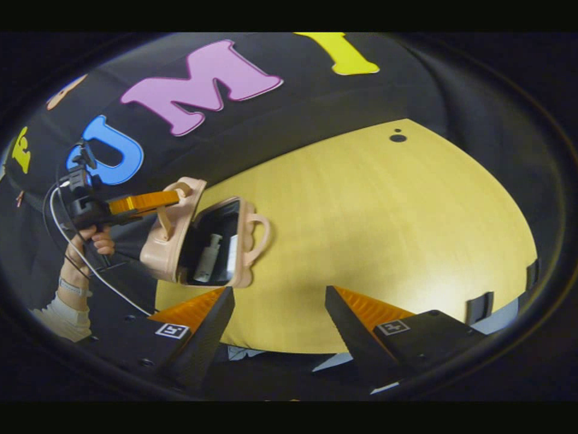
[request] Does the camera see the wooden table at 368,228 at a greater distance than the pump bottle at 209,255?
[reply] nope
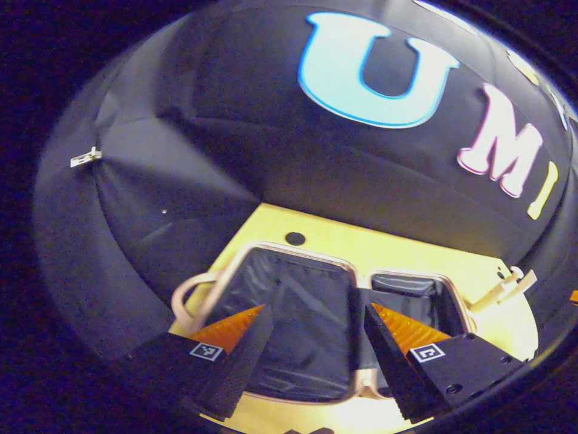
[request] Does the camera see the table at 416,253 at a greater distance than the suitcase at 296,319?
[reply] yep
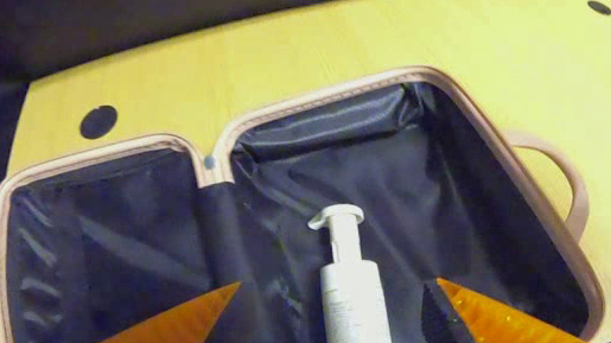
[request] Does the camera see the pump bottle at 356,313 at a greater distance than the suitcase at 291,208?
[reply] nope
